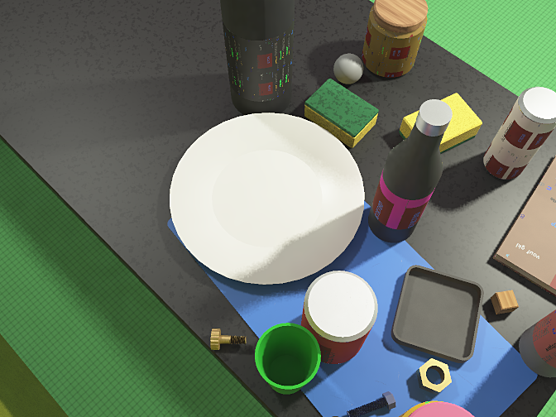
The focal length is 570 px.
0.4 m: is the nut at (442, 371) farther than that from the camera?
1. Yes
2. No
1
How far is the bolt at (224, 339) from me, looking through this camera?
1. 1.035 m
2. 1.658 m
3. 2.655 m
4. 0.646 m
4
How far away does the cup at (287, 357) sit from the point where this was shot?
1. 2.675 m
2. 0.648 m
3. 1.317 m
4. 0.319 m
2
